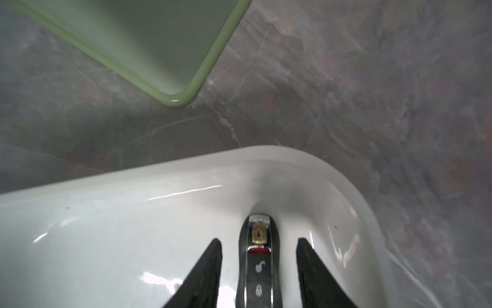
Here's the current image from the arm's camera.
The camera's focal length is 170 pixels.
In this picture, how far from the camera is the car key near column 259, row 269? Tell me briefly.

That's 115 mm.

sideways offset the car key near column 259, row 269 vs gripper
Tell me briefly.

My estimate is 4 mm to the right.

Say whether I should move up or down, in my camera's view, to point at the car key near column 259, row 269. Tell me briefly.

Needs to go down.

